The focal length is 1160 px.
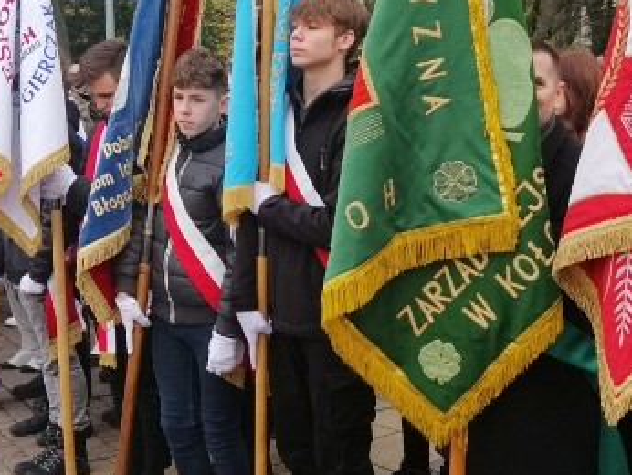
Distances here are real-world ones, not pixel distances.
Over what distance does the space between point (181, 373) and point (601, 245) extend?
7.34 feet

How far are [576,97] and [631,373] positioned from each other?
1.58 metres

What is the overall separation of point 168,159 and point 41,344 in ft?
7.11

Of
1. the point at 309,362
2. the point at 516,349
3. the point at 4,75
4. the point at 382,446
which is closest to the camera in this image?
the point at 516,349

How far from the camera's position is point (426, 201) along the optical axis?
11.5 feet

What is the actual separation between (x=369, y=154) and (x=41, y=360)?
3574mm

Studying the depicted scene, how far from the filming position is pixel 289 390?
4511mm

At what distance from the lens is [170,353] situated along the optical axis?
484 cm

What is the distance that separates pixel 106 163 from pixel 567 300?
215 centimetres

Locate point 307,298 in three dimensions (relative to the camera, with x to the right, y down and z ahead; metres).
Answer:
(-0.03, 0.22, 4.18)

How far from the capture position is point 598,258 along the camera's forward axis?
3.25 metres

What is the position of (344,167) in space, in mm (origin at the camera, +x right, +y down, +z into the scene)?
(87, -216, 3559)

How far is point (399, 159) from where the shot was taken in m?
3.55

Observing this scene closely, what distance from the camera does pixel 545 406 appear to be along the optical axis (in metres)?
3.64

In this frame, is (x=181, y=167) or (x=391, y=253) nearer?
(x=391, y=253)

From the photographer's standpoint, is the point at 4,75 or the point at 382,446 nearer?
the point at 4,75

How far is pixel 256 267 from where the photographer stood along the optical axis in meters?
4.35

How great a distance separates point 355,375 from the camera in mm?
4186

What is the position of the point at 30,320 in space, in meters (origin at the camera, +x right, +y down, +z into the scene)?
(-1.62, 0.47, 6.58)

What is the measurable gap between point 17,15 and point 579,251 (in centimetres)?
337

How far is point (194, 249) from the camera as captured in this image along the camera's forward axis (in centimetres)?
466

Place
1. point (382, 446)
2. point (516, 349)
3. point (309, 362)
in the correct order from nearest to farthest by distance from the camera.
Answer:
1. point (516, 349)
2. point (309, 362)
3. point (382, 446)
